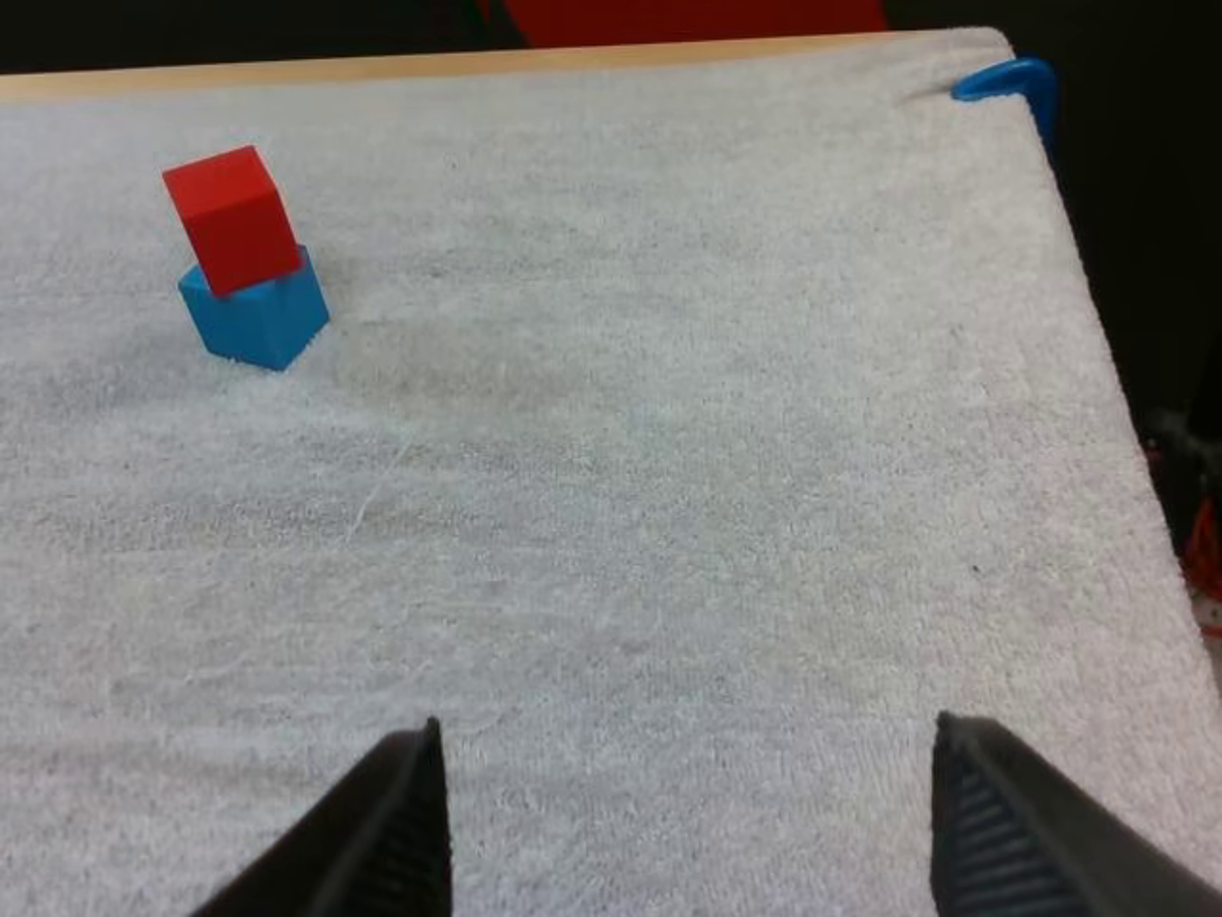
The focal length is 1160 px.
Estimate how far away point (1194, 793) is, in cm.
34.6
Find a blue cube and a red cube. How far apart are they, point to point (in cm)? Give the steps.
Blue cube: pixel (264, 323), depth: about 49.8 cm
Red cube: pixel (226, 199), depth: about 47.1 cm
Difference in the image plane: about 4.7 cm
Depth difference = 49.8 - 47.1 = 2.7 cm
Distance = sqrt(difference in the image plane^2 + depth difference^2) = sqrt(4.7^2 + 2.7^2) = 5.4 cm
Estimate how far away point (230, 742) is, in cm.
38.3
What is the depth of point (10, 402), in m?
0.513
